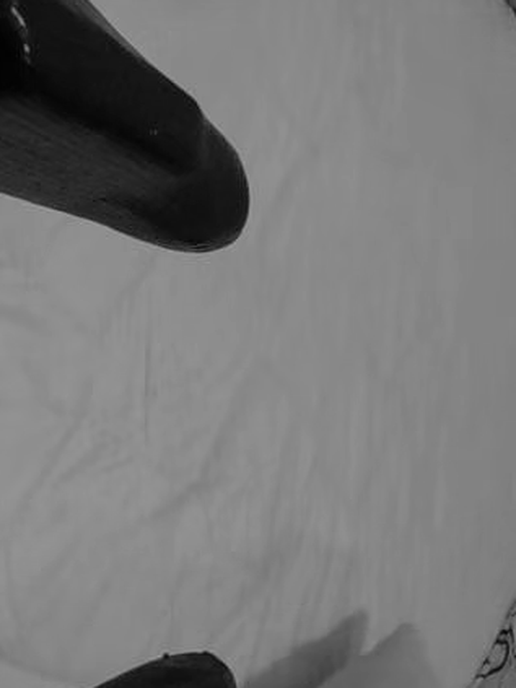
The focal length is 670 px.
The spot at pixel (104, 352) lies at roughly 12.3 in from the camera.
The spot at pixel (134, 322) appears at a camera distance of 12.9 in.
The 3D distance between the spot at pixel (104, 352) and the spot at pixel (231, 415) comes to 4.1 in.
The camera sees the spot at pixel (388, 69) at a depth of 21.4 in.
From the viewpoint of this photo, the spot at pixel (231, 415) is 15.4 in away.
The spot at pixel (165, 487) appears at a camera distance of 13.7 in.
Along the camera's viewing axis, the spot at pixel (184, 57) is 13.9 in out.
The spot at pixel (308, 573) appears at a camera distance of 18.3 in.
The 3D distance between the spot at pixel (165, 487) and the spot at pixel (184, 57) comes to 8.7 in.
